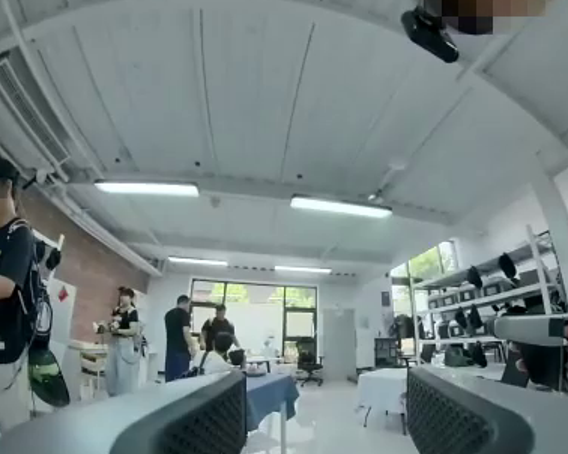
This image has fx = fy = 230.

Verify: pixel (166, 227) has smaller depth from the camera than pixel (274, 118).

No

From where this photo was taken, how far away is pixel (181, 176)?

9.4 ft

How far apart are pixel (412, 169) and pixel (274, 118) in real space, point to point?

5.3 ft

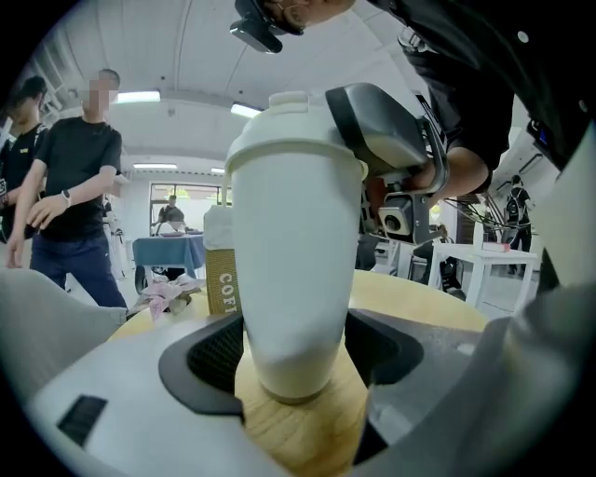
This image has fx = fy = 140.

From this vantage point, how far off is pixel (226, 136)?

8.3 ft

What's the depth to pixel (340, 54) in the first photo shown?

4.7 ft

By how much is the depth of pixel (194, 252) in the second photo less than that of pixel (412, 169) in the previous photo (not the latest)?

4.5 ft

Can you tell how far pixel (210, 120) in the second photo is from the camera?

6.4 ft

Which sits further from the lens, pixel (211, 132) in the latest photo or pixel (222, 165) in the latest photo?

Pixel (222, 165) in the latest photo

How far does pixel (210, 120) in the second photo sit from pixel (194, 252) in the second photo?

8.7 ft

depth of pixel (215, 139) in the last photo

8.4 ft

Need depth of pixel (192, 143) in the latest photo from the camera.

8.2 ft

